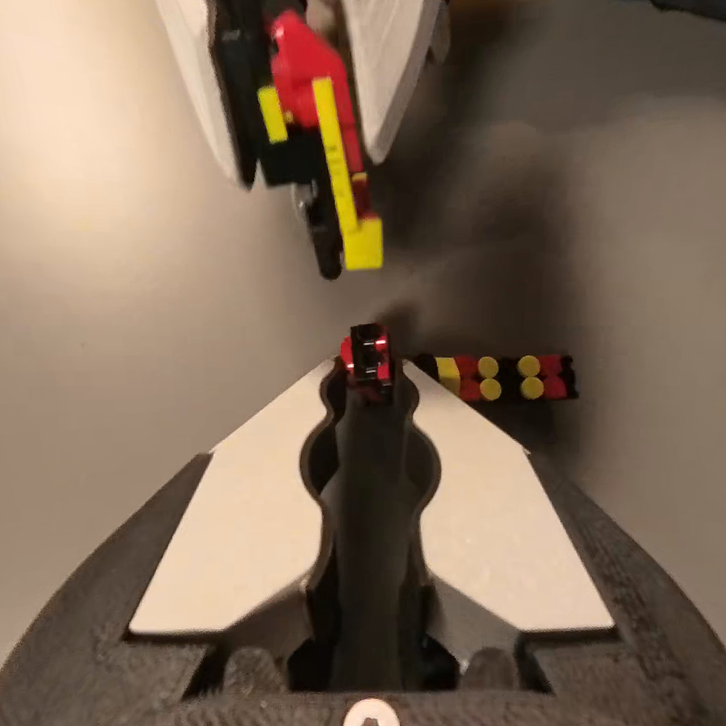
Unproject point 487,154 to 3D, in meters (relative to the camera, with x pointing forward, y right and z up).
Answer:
(0.209, 0.054, 0.087)

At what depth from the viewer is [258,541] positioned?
0.243 ft

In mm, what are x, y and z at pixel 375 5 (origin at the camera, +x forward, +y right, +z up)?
(86, 2, 59)

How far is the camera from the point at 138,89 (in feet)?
0.614

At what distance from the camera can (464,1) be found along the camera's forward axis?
0.237m

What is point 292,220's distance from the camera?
18.1 cm

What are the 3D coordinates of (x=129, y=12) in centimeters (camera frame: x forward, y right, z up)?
(19.8, -8.9, 13.1)

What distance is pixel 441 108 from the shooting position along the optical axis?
0.212m

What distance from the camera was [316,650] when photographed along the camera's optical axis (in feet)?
0.432

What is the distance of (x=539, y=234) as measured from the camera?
200 mm

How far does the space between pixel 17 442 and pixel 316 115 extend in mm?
125

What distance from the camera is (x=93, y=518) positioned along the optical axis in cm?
13.5

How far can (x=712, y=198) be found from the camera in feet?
0.741
